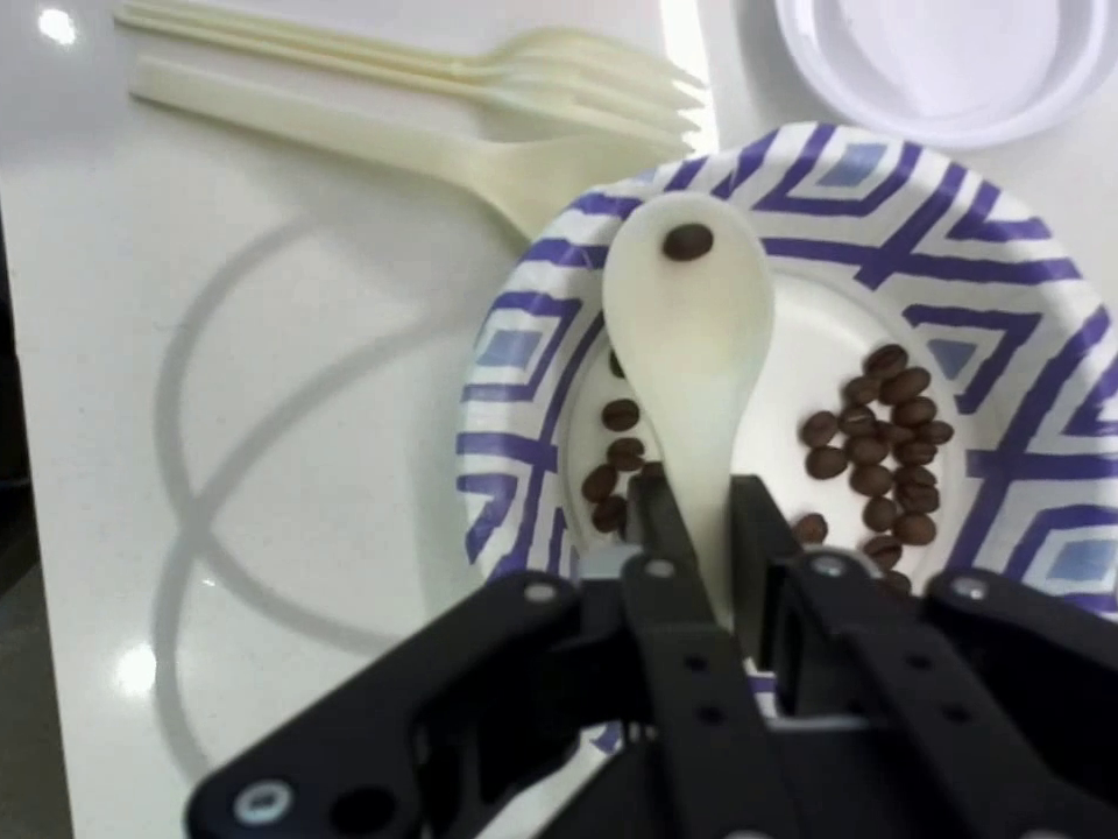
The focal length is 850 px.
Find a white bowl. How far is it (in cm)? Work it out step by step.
Position in the image: (959, 73)
Edges: (804, 74), (1109, 74)
Size in the image = 1109 - 804 = 305 px
Physical size ≈ 7.8 cm
Depth = focal length * physical size / size in the image = 850 * 7.8 / 305 = 21.7 cm
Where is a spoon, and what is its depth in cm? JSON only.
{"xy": [690, 301], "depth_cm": 16.8}
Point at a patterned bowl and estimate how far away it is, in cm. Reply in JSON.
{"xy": [918, 263], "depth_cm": 20.2}
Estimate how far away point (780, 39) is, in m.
0.226
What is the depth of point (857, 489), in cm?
21.7
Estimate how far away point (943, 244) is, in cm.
19.5
